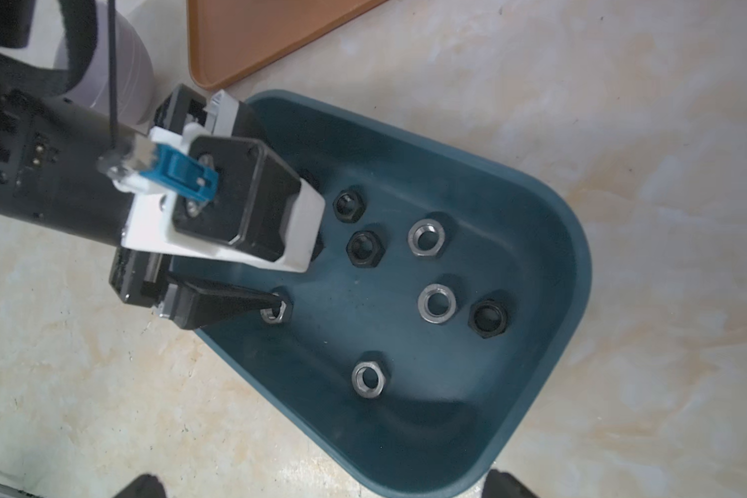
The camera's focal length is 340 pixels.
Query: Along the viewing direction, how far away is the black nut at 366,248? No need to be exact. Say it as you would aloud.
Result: Ten inches.
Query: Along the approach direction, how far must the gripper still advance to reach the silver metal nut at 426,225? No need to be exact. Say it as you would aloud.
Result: Six inches.
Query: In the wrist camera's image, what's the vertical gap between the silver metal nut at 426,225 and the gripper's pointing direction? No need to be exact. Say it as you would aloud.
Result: One inch up.
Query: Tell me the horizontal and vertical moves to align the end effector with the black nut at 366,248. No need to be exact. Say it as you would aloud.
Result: One inch right, then zero inches up.
